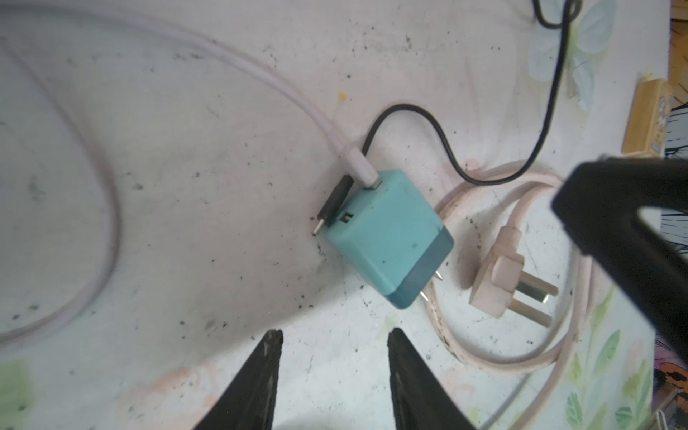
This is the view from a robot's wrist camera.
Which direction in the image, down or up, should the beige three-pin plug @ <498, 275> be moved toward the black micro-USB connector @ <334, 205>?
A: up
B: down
A
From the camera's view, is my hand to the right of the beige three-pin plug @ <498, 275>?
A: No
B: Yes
A
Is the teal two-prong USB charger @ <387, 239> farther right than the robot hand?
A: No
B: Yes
B
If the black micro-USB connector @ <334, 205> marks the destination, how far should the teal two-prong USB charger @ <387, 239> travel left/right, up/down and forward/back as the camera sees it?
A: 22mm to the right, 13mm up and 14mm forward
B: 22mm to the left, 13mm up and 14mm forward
B
